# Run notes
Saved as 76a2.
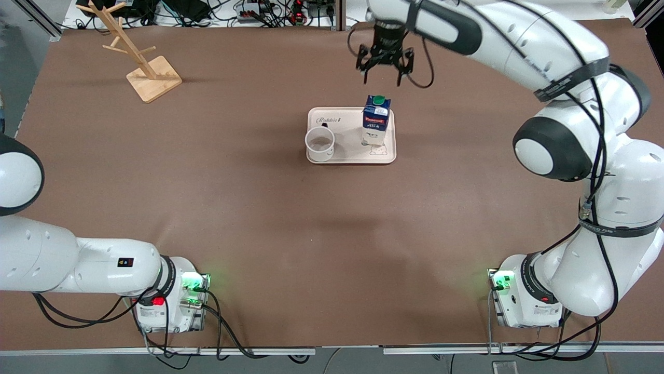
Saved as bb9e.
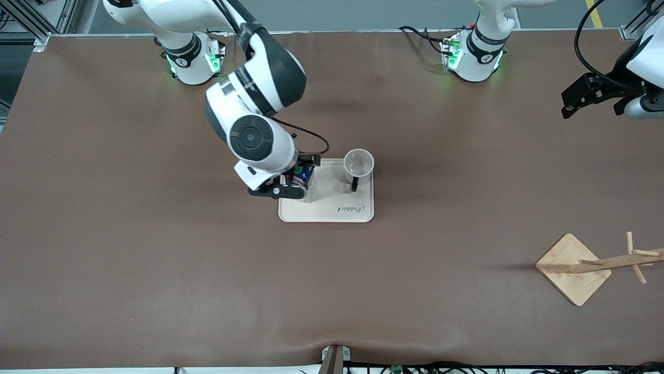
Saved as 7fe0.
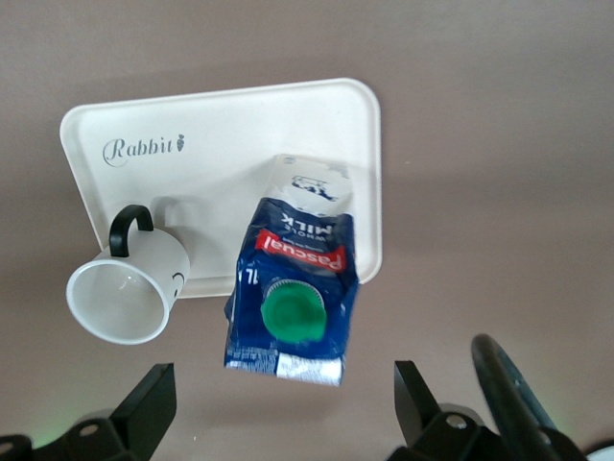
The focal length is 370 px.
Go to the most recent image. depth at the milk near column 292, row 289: 20.2 cm
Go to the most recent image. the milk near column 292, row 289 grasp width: 7.4 cm
